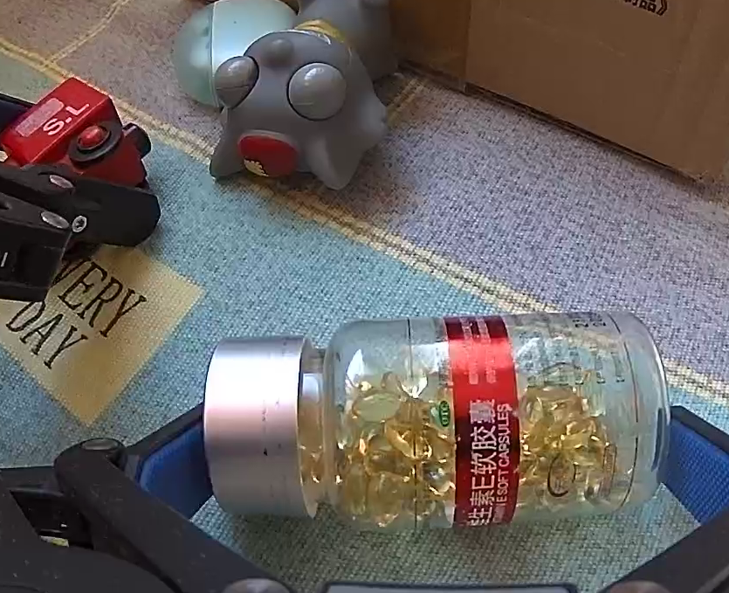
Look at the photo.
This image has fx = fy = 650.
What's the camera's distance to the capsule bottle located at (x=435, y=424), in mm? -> 111
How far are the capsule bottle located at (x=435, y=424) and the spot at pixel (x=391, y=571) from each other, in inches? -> 2.2
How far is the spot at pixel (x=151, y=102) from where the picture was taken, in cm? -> 23.7
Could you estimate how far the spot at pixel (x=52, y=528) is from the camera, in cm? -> 8.6
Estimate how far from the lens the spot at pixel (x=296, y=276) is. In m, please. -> 0.192
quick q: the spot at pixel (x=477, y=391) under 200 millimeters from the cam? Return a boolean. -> true
